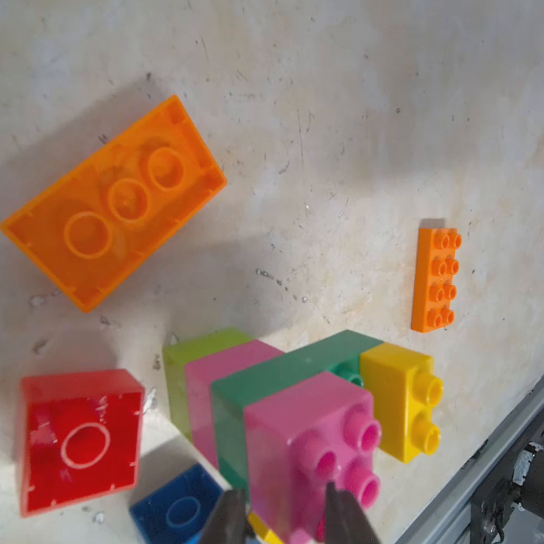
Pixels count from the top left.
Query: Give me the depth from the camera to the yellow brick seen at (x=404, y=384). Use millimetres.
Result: Approx. 115 millimetres.
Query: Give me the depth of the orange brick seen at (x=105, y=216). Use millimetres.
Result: Approx. 115 millimetres.
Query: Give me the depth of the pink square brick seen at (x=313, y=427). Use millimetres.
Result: Approx. 90 millimetres.
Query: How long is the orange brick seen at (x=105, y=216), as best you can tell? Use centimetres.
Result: Approx. 6.1 centimetres.
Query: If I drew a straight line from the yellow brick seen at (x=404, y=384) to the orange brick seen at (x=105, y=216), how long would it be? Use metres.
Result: Approx. 0.102 metres.
